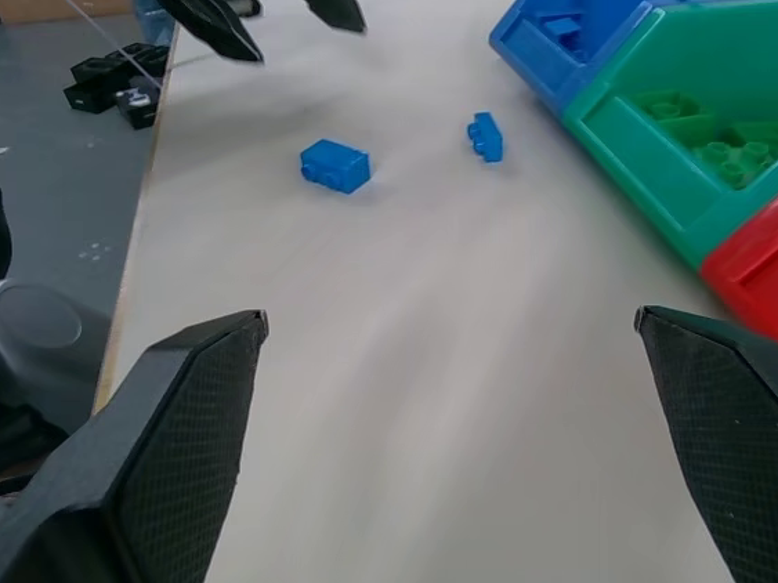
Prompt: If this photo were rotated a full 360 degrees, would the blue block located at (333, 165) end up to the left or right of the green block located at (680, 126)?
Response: left

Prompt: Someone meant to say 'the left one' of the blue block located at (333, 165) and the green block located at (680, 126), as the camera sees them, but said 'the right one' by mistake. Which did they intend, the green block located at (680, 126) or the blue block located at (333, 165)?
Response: the blue block

